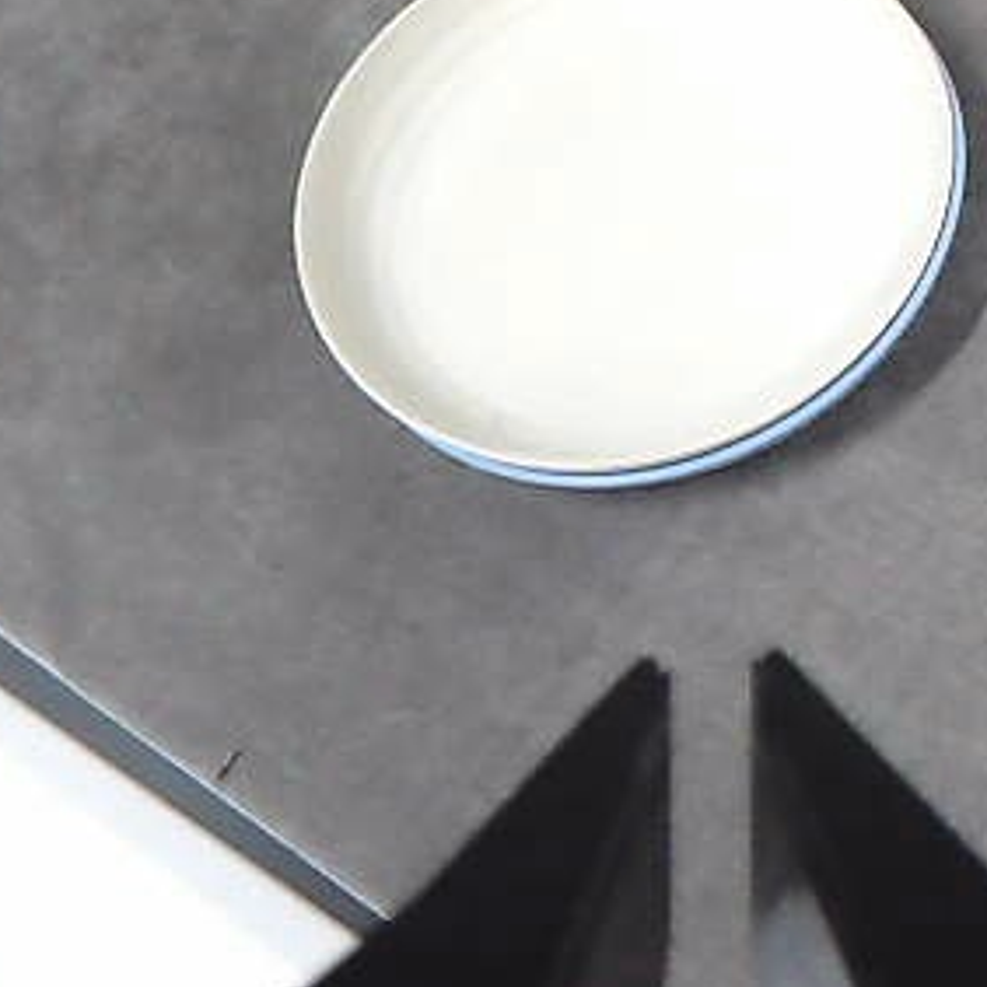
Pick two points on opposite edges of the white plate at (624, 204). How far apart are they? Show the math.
Actual size ≈ 19.9 cm
Edges: (356, 379), (906, 12)
Size in pixels = √((906 − 356)² + (379 − 12)²) = 661 px
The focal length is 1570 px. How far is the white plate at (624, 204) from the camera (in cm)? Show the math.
Distance = focal length × actual size / size in pixels = 1570 × 19.9 / 661 = 47.3 cm
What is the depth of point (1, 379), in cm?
53.5
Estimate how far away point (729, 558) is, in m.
0.43
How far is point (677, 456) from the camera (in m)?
0.43
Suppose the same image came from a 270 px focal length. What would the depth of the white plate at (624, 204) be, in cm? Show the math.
Distance = focal length × actual size / size in pixels = 270 × 19.9 / 661 = 8.1 cm
